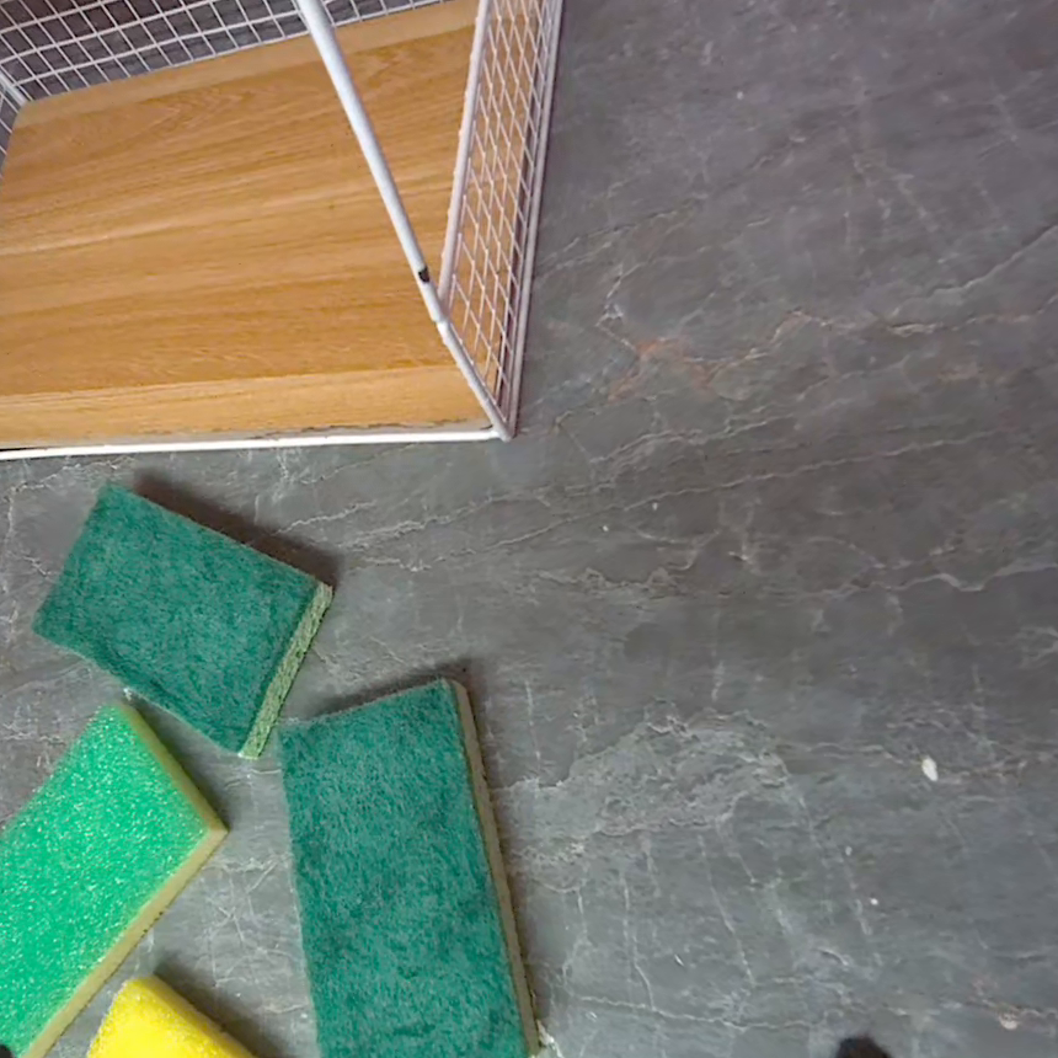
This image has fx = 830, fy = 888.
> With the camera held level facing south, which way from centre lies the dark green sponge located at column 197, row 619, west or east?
East.
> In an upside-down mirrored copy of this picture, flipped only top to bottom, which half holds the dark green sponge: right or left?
Left.
